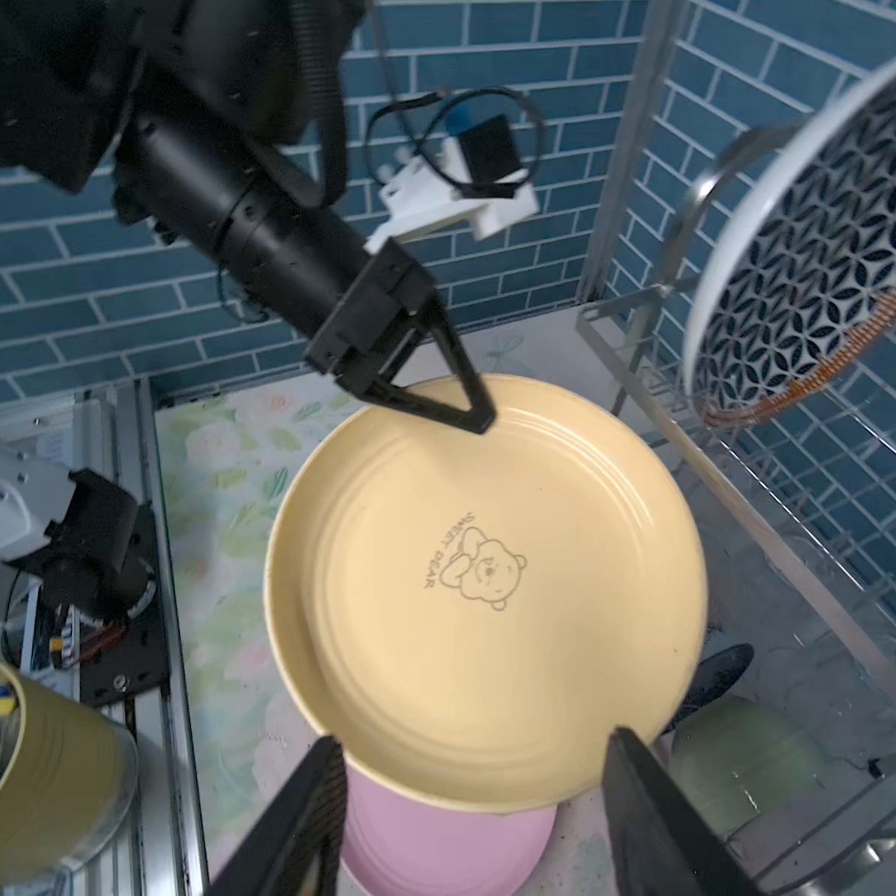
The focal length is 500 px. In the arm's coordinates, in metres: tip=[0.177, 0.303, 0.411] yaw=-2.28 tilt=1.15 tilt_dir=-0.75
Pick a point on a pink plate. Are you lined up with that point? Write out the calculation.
Pink plate: at (414, 847)
Where the gripper would land if it went straight down: (420, 873)
Gap right in the picture ~ -0.006 m
Gap up in the picture ~ 0.016 m
Picture right, in the arm's axes = (cos(yaw), sin(yaw)) = (cos(-2.28), sin(-2.28)) = (-0.651, -0.759)
Picture up, in the arm's axes = (-sin(yaw), cos(yaw)) = (0.759, -0.651)
Move = gap right * picture right + gap up * picture up = -0.006 * (-0.651, -0.759) + 0.016 * (0.759, -0.651) = (0.016, -0.006) m
New position = tip + move = (0.177, 0.303) + (0.016, -0.006) = (0.193, 0.297) m
Length of the move = sqrt(0.016**2 + (-0.006)**2) = 0.017 m
Lined up (within 0.02 m)? 0.017 < 0.02, so yes
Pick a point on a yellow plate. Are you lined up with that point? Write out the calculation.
Yellow plate: at (483, 595)
Where the gripper would land if it went straight down: (420, 873)
Gap right in the picture ~ 0.020 m
Gap up in the picture ~ 0.090 m
Picture right, in the arm's axes = (cos(yaw), sin(yaw)) = (cos(-2.28), sin(-2.28)) = (-0.651, -0.759)
Picture up, in the arm's axes = (-sin(yaw), cos(yaw)) = (0.759, -0.651)
Move = gap right * picture right + gap up * picture up = 0.020 * (-0.651, -0.759) + 0.090 * (0.759, -0.651) = (0.055, -0.074) m
New position = tip + move = (0.177, 0.303) + (0.055, -0.074) = (0.232, 0.229) m
Length of the move = sqrt(0.055**2 + (-0.074)**2) = 0.092 m
Lined up (within 0.02 m)? 0.092 >= 0.02, so no
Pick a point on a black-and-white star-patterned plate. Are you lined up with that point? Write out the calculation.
Black-and-white star-patterned plate: at (832, 244)
Where the gripper would land if it went straight down: (420, 873)
Gap right in the picture ~ 0.236 m
Gap up in the picture ~ 0.279 m
Picture right, in the arm's axes = (cos(yaw), sin(yaw)) = (cos(-2.28), sin(-2.28)) = (-0.651, -0.759)
Picture up, in the arm's axes = (-sin(yaw), cos(yaw)) = (0.759, -0.651)
Move = gap right * picture right + gap up * picture up = 0.236 * (-0.651, -0.759) + 0.279 * (0.759, -0.651) = (0.058, -0.361) m
New position = tip + move = (0.177, 0.303) + (0.058, -0.361) = (0.235, -0.058) m
Length of the move = sqrt(0.058**2 + (-0.361)**2) = 0.366 m
Lined up (within 0.02 m)? 0.366 >= 0.02, so no
